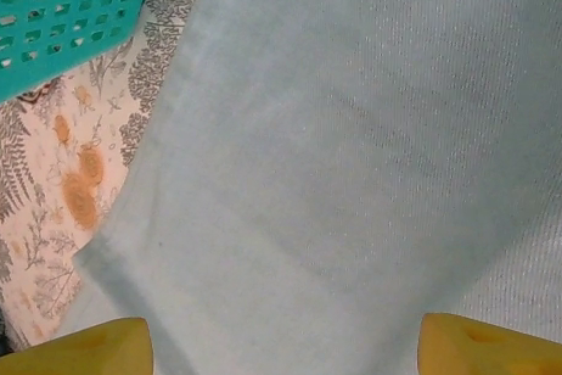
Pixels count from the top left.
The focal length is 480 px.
> Splitting the image down the middle and listing items per half, on which half's list, right or left, does the cloth at 406,124 appear?
right
> Of the two sideways gaps around the cloth at 406,124, is the gap to the left border the smaller one?
no
